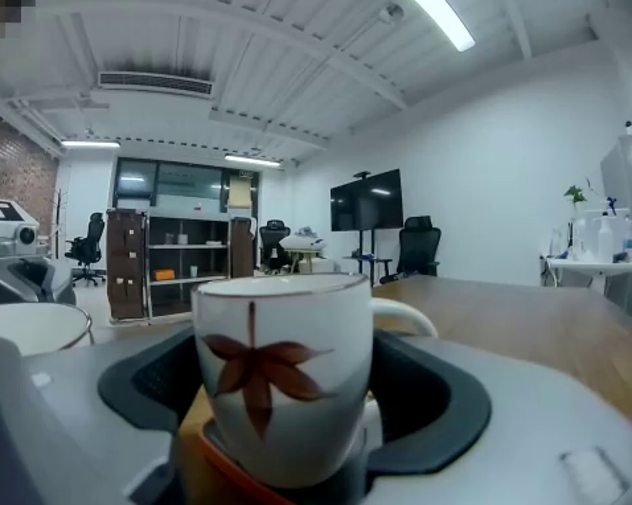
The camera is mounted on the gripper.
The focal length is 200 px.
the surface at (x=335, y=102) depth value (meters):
2.57
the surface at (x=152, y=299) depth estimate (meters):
1.57
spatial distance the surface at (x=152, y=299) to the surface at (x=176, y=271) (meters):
0.37
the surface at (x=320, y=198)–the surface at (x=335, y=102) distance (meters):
1.86
